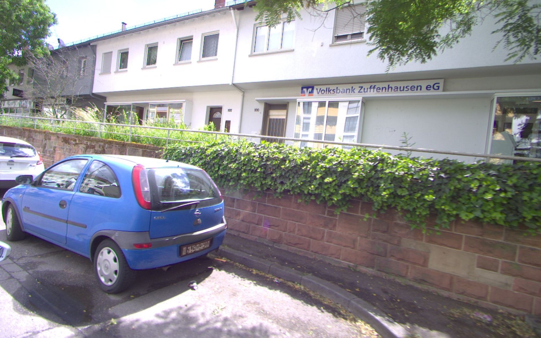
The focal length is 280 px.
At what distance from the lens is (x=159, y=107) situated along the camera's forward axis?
51.8ft

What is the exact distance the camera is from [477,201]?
3.25 metres

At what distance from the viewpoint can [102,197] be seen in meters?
3.21

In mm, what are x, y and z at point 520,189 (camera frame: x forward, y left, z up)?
(3138, -2805, -141)

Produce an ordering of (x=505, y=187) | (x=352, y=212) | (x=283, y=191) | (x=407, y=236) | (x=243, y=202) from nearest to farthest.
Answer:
1. (x=505, y=187)
2. (x=407, y=236)
3. (x=352, y=212)
4. (x=283, y=191)
5. (x=243, y=202)

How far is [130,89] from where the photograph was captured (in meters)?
15.8

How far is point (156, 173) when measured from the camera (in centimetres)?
335

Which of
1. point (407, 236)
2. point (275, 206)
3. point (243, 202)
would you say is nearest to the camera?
point (407, 236)

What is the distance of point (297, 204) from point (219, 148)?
1.86 meters

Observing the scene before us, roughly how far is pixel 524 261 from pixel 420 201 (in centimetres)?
123

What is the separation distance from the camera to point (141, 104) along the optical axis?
52.8ft

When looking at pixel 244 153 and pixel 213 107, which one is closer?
pixel 244 153

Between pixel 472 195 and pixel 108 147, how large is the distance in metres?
8.13

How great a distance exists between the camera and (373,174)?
390cm

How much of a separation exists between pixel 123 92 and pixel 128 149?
11.3m

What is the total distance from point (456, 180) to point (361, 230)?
137 cm

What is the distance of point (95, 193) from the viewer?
365 centimetres

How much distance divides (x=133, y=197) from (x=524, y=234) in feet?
14.3

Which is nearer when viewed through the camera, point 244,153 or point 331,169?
point 331,169

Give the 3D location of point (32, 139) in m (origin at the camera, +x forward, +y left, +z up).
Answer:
(10.19, 8.76, 1.32)

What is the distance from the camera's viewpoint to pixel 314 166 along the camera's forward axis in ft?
14.2

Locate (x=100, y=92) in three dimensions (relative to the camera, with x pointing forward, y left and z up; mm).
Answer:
(17359, 10719, 5064)

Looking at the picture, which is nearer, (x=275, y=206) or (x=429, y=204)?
(x=429, y=204)
